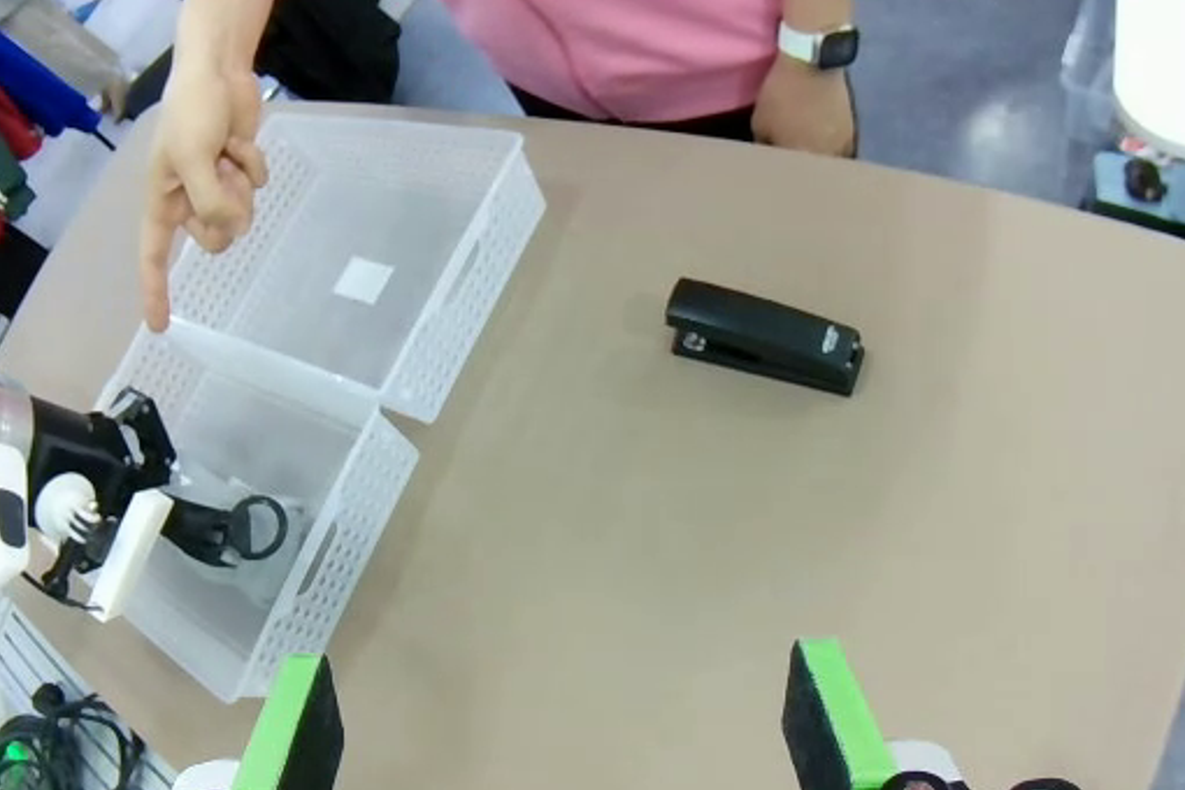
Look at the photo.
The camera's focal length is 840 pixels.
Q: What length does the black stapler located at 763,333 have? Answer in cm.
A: 11.7 cm end to end.
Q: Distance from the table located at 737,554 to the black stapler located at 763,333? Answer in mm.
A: Roughly 127 mm in a straight line.
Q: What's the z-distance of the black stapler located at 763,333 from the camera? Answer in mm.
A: About 467 mm from the camera.
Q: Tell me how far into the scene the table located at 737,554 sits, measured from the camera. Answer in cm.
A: Roughly 47.1 cm from the viewpoint.
